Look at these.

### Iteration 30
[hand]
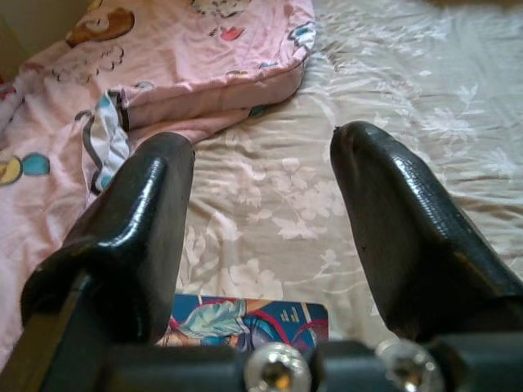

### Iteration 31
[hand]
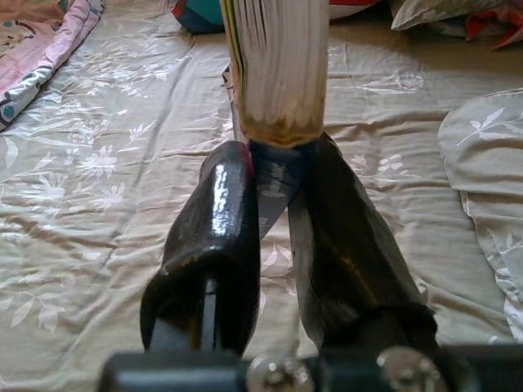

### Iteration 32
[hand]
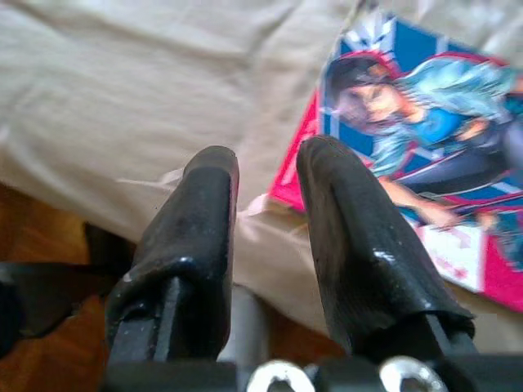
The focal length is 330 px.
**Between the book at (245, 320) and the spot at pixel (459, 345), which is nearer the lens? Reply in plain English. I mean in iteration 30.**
The spot at pixel (459, 345) is in front.

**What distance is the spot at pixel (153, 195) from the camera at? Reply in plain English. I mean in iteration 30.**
That's 6.4 cm.

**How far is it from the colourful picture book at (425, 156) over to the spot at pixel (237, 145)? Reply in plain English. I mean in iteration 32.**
The distance is about 12.3 cm.

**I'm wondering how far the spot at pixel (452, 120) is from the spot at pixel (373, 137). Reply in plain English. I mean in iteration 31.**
I'd say 13.1 cm.

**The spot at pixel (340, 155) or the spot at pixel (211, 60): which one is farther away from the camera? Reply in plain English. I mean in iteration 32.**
The spot at pixel (211, 60).

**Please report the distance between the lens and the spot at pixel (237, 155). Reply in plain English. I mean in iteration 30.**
52.2 cm, roughly.

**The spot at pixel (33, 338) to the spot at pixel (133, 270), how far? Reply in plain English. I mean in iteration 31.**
Around 13.6 cm, point to point.

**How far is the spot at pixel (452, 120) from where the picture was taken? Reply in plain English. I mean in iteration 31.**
That's 52.3 cm.

